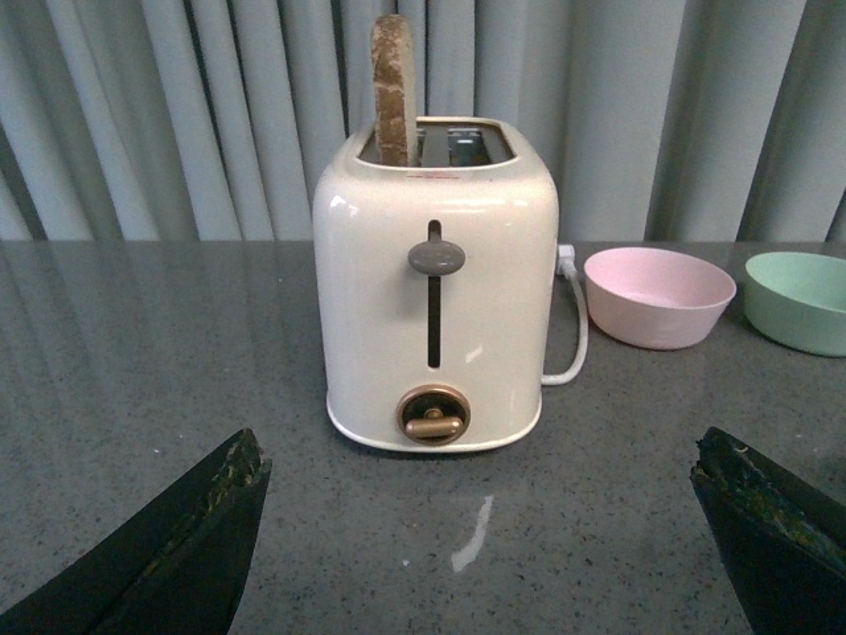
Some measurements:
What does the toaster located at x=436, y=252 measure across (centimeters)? For the toaster located at x=436, y=252, the width is 11.6 cm.
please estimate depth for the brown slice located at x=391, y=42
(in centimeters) In this image, the depth of the brown slice located at x=391, y=42 is roughly 27.9 cm.
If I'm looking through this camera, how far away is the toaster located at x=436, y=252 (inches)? In camera coordinates, the toaster located at x=436, y=252 has a depth of 8.5 in.
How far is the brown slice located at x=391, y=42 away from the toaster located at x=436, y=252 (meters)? The direct distance between the brown slice located at x=391, y=42 and the toaster located at x=436, y=252 works out to 0.137 m.
